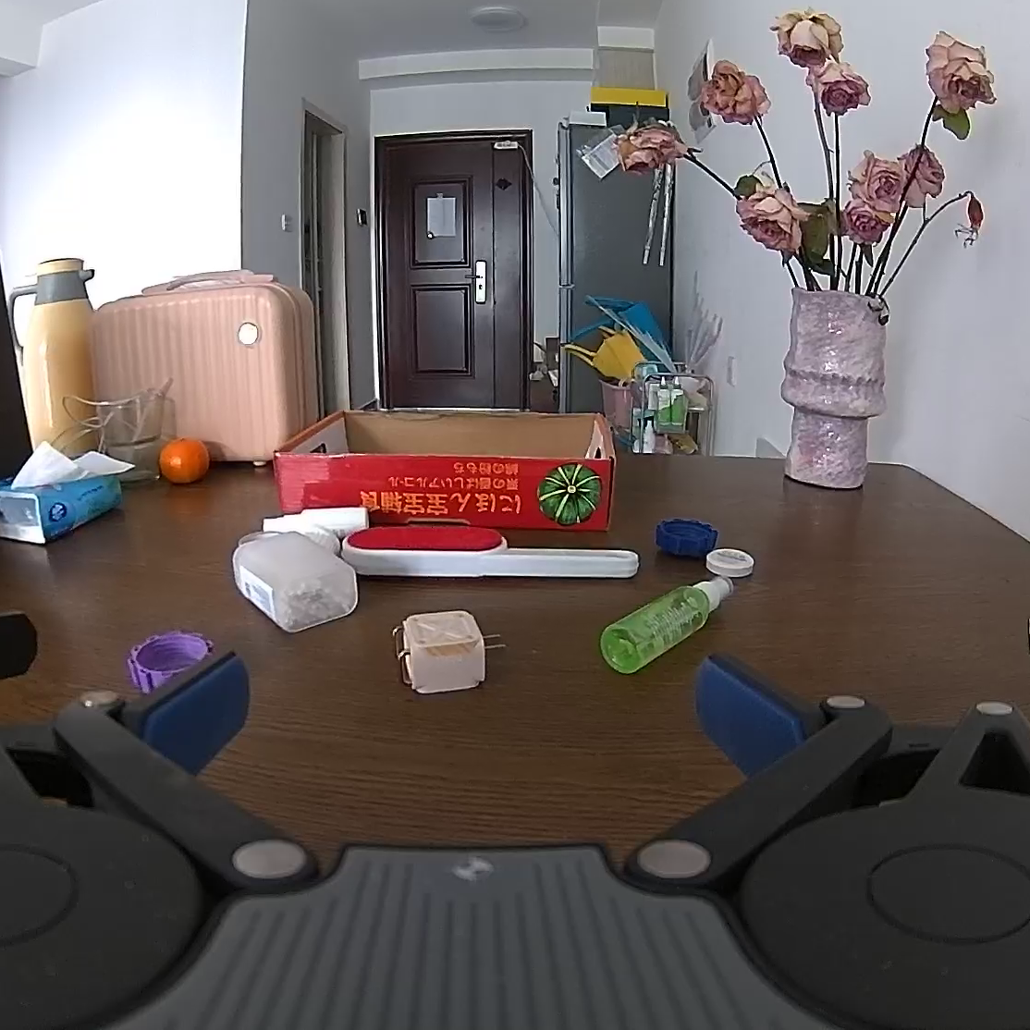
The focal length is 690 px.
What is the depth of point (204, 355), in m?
0.820
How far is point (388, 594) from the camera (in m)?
0.514
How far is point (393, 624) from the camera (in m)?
0.468
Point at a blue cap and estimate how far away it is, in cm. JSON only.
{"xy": [691, 539], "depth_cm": 56.5}
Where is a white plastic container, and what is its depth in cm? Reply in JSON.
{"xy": [289, 577], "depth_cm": 45.6}
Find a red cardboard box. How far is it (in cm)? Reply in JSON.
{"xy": [474, 468], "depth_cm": 62.9}
